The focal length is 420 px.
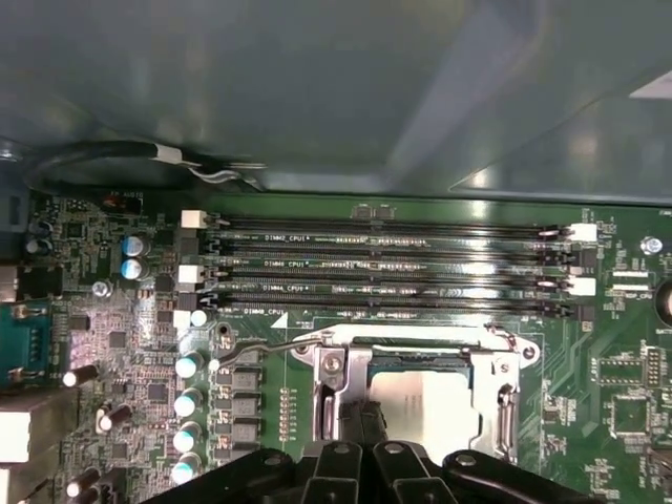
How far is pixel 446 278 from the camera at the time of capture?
6.80 inches

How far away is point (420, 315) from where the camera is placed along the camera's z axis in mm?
173

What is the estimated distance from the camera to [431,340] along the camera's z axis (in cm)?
17.1

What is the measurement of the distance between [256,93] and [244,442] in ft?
0.45

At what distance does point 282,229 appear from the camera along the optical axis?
0.562 feet

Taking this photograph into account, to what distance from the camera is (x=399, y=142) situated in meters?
0.11

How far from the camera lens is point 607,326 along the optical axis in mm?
176

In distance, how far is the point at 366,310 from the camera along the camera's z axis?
0.17 m

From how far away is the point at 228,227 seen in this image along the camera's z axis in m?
0.17

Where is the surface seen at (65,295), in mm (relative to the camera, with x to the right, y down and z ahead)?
(-111, 16, 170)

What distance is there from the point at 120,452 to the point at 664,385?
231 millimetres

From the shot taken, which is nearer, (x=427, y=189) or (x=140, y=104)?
(x=140, y=104)

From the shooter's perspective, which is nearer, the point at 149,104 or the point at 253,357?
the point at 149,104

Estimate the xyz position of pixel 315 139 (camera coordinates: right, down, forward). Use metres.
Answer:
(-0.005, -0.032, 0.114)

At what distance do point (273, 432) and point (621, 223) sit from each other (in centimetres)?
17.2

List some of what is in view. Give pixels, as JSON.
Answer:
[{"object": "thin wire lever", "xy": [253, 348]}]

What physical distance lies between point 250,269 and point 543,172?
4.43 inches

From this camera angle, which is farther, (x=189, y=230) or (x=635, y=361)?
(x=635, y=361)
